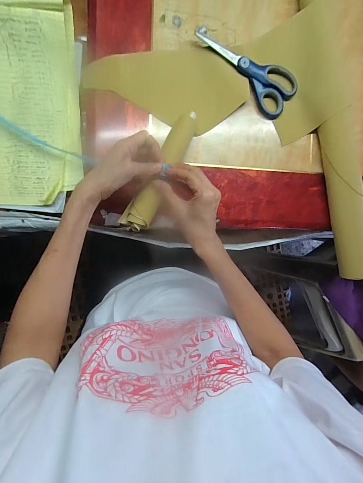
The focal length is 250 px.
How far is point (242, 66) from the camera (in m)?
0.41
